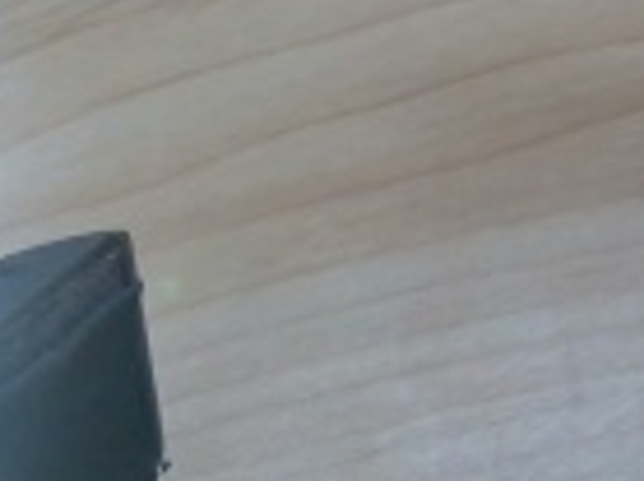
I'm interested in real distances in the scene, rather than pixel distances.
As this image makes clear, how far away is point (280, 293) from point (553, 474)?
0.04 m

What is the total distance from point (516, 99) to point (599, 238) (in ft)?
0.09

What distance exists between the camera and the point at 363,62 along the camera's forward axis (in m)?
0.16

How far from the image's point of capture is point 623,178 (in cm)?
14.4

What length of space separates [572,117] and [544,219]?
0.74 inches

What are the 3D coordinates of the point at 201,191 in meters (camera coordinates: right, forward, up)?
(-0.016, 0.153, 0.007)

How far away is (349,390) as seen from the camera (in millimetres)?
134

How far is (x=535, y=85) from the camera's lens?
154 mm

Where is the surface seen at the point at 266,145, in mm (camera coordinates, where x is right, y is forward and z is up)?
(-7, 155, 14)

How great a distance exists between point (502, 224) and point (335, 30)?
4.4 cm

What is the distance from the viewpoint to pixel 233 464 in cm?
13.1

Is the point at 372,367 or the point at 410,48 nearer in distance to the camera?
the point at 372,367

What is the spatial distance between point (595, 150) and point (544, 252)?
0.064 ft

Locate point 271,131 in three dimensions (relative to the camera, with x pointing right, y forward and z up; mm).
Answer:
(-7, 156, 16)

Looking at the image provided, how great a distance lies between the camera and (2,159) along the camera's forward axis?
160 millimetres

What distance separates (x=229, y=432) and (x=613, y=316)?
0.05 m

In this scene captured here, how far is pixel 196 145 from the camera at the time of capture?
15.7cm

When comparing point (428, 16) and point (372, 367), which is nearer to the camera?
point (372, 367)

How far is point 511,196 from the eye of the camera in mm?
145

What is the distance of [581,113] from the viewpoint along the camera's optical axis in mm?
150
